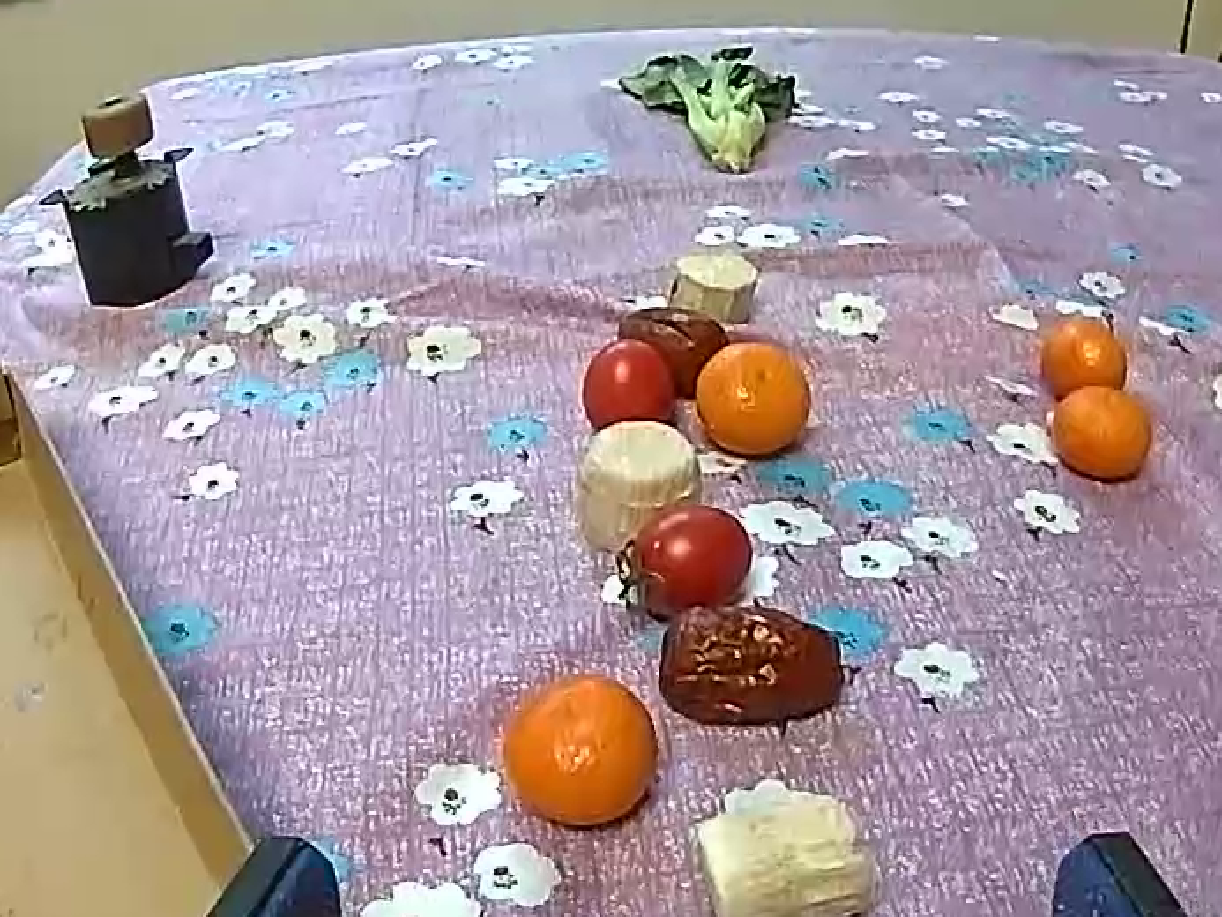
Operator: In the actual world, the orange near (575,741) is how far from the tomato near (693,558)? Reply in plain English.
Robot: Just about 0.067 m.
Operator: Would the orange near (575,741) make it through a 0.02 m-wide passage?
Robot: no
